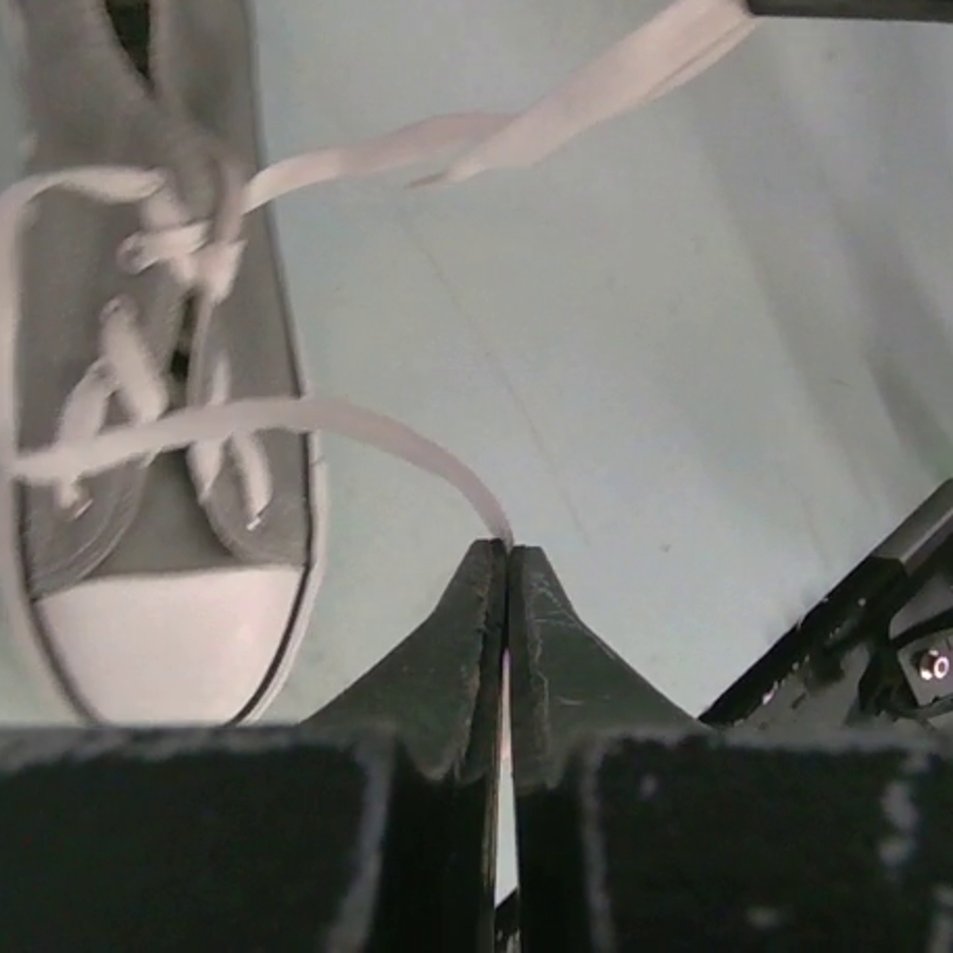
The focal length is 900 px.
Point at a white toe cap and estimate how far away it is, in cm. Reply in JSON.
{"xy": [174, 641], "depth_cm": 24.2}
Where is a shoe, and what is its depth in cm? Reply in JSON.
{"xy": [155, 551], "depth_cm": 23.5}
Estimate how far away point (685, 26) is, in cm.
15.1
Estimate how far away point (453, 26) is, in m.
0.320
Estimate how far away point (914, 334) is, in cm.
43.3
